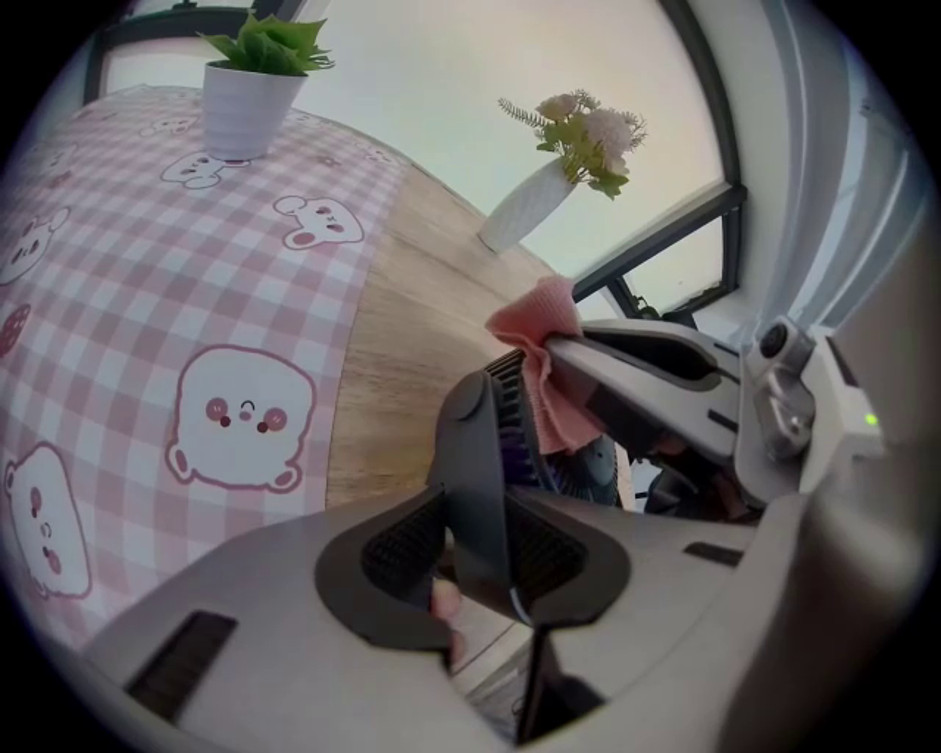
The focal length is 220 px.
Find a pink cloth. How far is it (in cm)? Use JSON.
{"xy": [544, 312], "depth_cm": 11.2}
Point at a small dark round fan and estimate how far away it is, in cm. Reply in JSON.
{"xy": [585, 474], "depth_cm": 11.1}
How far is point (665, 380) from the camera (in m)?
0.077
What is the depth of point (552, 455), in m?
0.110
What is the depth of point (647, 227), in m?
0.805
